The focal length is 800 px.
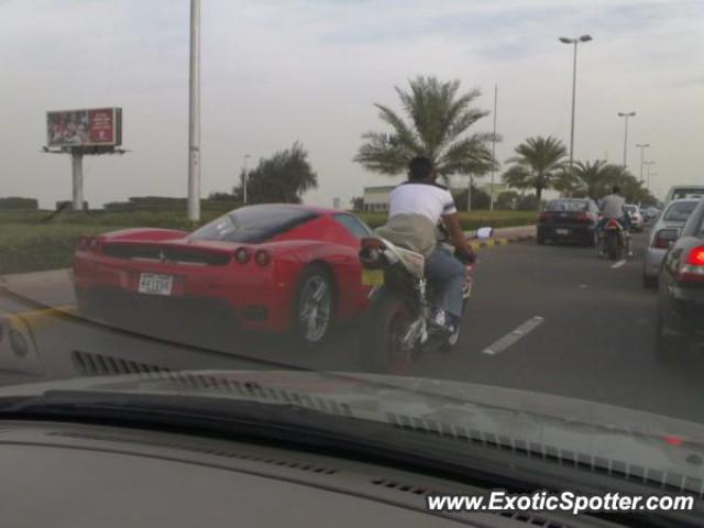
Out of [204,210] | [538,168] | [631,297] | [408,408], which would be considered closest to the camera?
[408,408]

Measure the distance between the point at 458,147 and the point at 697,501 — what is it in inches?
961

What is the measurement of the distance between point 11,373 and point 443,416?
143 inches

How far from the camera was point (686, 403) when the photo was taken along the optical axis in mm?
5117

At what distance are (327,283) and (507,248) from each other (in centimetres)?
1525

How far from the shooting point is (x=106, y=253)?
6.18 metres

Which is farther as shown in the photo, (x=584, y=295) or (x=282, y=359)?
(x=584, y=295)

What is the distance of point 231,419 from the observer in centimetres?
240

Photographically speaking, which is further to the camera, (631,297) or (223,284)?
(631,297)

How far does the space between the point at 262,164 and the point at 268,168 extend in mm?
605

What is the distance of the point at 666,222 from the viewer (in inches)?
475

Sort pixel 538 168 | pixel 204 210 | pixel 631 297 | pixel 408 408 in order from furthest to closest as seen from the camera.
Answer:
pixel 538 168
pixel 204 210
pixel 631 297
pixel 408 408

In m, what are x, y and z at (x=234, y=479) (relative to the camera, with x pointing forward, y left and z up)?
(2.03, 0.30, -0.55)

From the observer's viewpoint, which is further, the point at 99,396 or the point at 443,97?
the point at 443,97

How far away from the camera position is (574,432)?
7.87ft

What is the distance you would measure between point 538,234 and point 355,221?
15831 mm

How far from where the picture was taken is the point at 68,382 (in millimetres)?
3094

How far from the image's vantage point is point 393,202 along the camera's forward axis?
590 cm

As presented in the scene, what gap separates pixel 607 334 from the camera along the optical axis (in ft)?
25.1

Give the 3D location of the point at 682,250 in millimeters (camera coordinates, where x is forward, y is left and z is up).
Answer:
(5961, -2460, 102)

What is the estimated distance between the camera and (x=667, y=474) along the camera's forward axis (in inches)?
79.3

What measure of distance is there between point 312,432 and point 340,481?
267 mm

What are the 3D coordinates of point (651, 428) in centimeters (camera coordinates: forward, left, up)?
(261, -98, -54)
